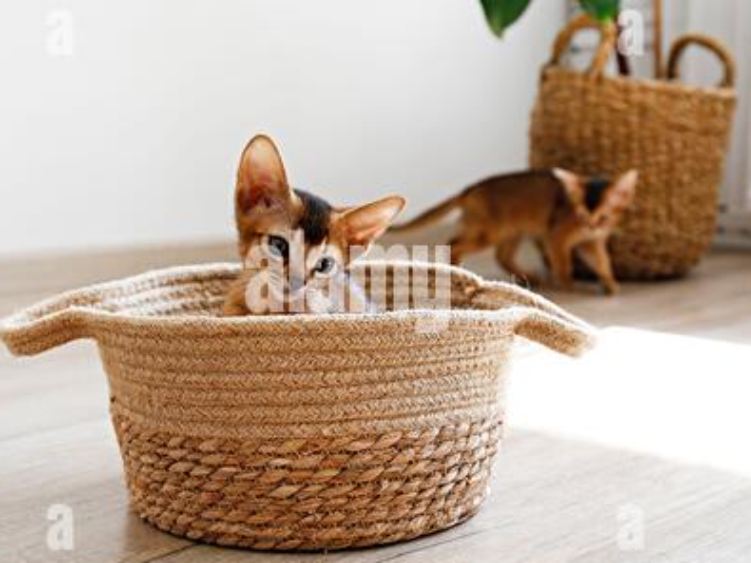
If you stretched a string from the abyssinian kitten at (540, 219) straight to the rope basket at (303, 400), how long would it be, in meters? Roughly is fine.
Estimated: 1.0 meters.
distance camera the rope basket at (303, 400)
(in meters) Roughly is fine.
1.0 meters from the camera.
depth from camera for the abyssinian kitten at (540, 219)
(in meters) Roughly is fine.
Depth: 2.0 meters.
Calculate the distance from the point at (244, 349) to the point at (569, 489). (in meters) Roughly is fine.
Straight line: 0.3 meters.
